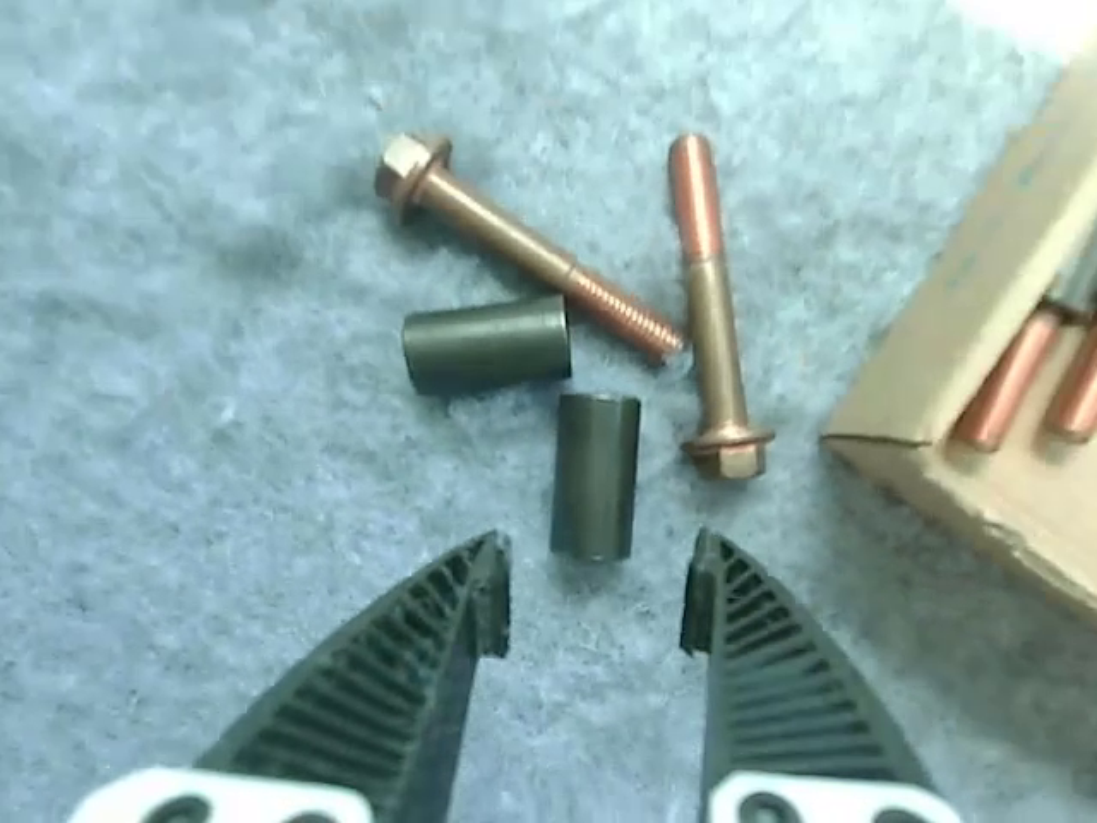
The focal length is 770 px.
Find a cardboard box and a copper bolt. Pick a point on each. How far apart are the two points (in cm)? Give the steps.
Cardboard box: at (1022, 501), depth ≈ 17.4 cm
Copper bolt: at (984, 424), depth ≈ 16.4 cm
Difference across the image ≈ 2.2 cm
Depth difference = 17.4 − 16.4 = 1.0 cm
Total distance = √(difference across the image² + depth difference²) = √(2.2² + 1.0²) = 2.4 cm
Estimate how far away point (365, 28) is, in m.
0.177
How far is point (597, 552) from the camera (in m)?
0.162
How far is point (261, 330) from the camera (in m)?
0.177
